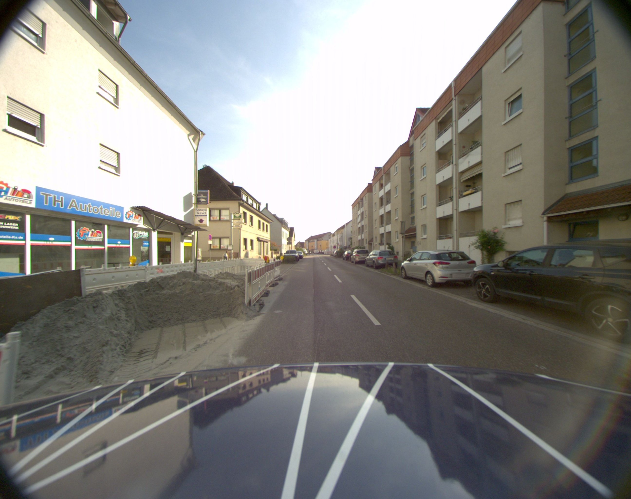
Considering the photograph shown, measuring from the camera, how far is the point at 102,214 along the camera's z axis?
796 cm

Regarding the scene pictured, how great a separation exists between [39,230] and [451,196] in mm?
25572

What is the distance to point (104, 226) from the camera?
8.30 meters

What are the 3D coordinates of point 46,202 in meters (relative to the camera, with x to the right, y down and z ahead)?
(-7.76, -1.42, 6.36)

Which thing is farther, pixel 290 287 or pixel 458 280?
pixel 290 287

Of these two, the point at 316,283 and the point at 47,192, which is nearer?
the point at 47,192

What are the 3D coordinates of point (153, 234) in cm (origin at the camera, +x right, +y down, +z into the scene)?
(-799, -84, 1086)

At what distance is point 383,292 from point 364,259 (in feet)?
48.1

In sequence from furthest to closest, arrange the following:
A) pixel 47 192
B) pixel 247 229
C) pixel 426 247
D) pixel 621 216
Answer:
1. pixel 247 229
2. pixel 426 247
3. pixel 621 216
4. pixel 47 192

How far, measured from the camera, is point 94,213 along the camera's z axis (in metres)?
7.73

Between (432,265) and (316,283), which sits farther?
(316,283)

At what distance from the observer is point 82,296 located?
4.35 metres

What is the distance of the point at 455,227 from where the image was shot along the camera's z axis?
15754 mm

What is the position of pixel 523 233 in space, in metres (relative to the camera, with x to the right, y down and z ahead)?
(10.06, -0.89, 10.80)

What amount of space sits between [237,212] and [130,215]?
15.4m

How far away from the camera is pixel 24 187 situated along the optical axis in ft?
19.7

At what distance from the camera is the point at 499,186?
12.1 metres

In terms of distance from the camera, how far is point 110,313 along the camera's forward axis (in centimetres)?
416

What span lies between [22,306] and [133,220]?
7.55 meters

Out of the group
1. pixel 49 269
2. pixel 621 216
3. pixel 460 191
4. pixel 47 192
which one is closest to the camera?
pixel 47 192

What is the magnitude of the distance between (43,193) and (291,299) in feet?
25.9

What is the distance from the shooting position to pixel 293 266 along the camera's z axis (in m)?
22.6

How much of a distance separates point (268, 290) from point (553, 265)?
8.67 m
